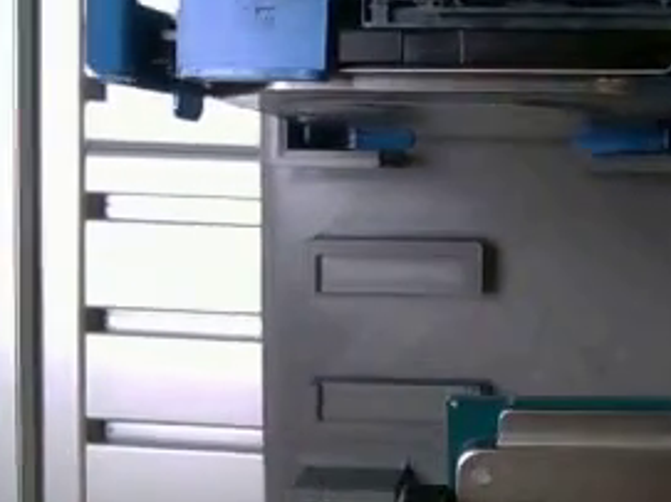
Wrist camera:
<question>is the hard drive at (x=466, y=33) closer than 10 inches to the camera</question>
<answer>Yes</answer>
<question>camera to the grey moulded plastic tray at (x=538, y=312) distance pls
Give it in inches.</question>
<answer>12.2 inches</answer>
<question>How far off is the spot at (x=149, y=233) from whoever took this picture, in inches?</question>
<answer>13.6 inches</answer>
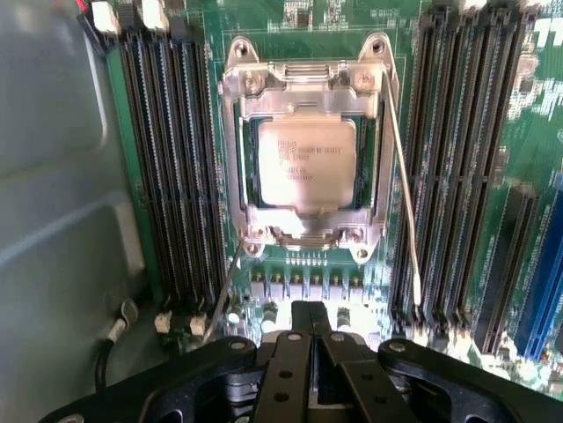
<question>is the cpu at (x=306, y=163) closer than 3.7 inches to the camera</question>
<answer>No</answer>
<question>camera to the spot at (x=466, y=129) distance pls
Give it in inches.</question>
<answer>5.7 inches</answer>
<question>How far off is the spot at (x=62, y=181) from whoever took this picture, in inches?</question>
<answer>5.4 inches</answer>
